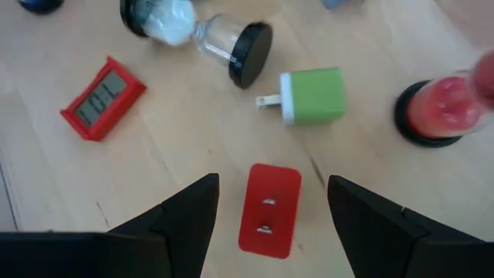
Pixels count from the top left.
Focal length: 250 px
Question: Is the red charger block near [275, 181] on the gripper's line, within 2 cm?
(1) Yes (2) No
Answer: 1

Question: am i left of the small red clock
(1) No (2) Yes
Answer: 1

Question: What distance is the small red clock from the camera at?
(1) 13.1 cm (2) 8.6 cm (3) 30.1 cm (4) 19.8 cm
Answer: 4

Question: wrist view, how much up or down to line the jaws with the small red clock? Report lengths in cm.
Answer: 0.8 cm up.

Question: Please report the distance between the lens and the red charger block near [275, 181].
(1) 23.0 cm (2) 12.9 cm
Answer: 2

